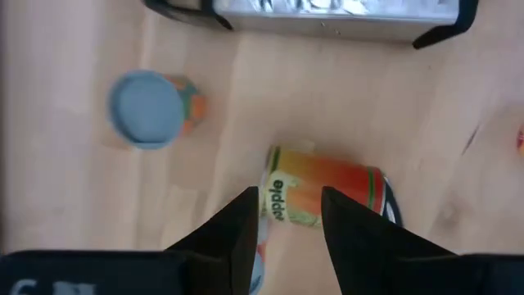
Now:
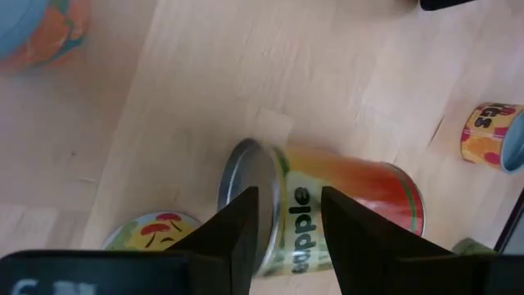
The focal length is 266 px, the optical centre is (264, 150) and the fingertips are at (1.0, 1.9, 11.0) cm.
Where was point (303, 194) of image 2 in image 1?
[279, 183]
